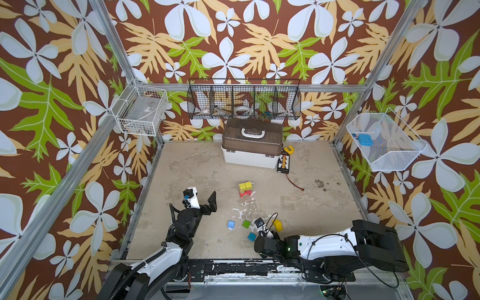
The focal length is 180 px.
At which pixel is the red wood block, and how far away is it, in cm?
(246, 192), 94.9 cm
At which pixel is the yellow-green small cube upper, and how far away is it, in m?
(248, 185), 0.919 m
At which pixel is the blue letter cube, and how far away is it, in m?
(231, 223), 0.869 m
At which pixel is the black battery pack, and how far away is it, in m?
(283, 162), 1.098 m
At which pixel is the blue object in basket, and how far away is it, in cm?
(365, 139), 86.9 cm
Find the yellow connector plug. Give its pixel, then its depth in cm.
(289, 149), 116.0 cm
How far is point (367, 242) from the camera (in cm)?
50.4
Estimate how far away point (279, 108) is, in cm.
101.8
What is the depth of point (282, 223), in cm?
88.9
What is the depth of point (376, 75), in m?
0.88
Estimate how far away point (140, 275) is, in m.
0.44
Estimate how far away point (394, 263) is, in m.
0.42
